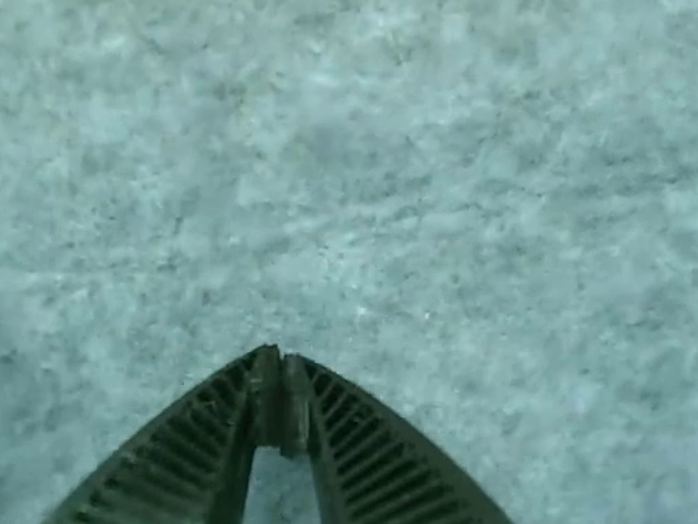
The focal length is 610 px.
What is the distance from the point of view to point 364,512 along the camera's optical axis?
3.44 inches

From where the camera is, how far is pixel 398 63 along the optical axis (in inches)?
5.46

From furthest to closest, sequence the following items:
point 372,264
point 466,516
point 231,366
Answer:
point 372,264, point 231,366, point 466,516

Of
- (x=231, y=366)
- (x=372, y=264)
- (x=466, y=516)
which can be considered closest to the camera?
(x=466, y=516)

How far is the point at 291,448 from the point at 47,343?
0.067m

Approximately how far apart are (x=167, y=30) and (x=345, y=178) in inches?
2.16

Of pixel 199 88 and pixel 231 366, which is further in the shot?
pixel 199 88

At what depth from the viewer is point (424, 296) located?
5.39 inches

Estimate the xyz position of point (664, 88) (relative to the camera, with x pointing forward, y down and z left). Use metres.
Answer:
(0.134, -0.037, -0.068)

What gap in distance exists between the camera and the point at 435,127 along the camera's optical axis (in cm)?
13.8

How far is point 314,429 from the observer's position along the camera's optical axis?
108 millimetres

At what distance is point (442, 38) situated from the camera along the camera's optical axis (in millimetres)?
138

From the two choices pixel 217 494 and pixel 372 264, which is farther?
pixel 372 264

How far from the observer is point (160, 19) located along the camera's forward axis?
0.468 ft

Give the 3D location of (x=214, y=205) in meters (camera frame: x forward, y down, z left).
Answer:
(0.141, -0.013, 0.031)

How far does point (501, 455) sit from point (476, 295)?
3.5 cm

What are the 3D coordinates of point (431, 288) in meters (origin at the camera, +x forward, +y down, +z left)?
(0.137, 0.006, -0.018)

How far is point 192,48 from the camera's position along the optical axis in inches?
5.59

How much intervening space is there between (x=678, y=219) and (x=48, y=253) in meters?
0.142

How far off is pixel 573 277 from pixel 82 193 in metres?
0.113

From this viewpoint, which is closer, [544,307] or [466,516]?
[466,516]

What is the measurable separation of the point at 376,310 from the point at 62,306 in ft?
0.242

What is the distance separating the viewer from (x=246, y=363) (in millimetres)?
120
